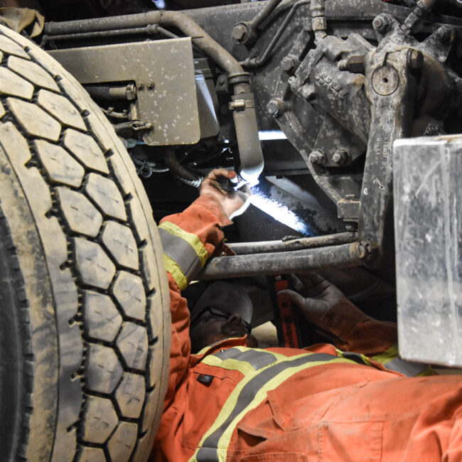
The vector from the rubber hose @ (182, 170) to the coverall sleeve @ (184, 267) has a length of 0.3 meters.
